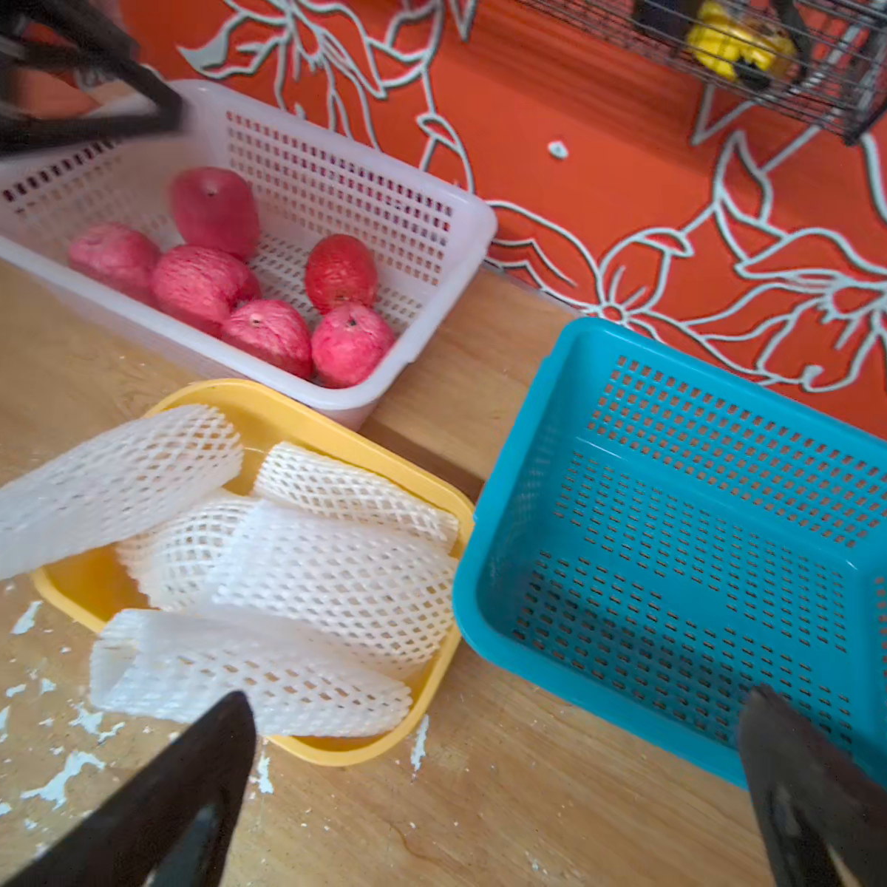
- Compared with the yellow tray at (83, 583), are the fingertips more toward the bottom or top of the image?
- bottom
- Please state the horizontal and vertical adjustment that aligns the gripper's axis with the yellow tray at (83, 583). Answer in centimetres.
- left 24.6 cm; down 11.6 cm
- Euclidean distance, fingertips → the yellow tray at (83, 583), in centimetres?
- 31.5 cm
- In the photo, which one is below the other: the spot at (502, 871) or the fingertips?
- the spot at (502, 871)
